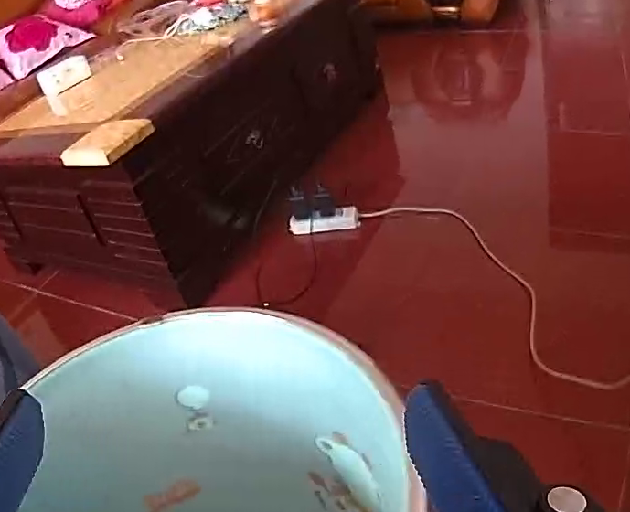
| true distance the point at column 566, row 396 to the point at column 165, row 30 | 1.56 meters. |
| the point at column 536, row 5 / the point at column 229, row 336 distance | 2.94 meters. |
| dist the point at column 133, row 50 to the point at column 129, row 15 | 1.13 meters. |
